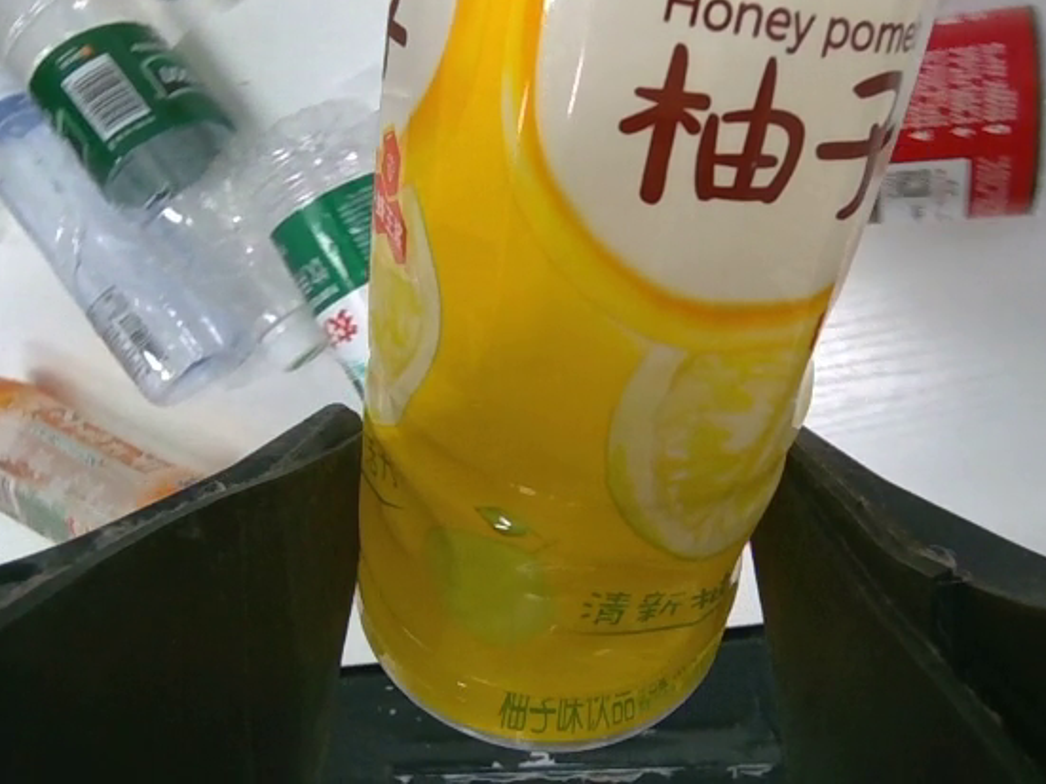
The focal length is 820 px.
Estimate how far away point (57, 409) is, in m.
0.453
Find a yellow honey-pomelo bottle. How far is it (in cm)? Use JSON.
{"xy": [610, 253], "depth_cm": 7.9}
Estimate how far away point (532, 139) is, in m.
0.076
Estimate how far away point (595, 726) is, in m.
0.107
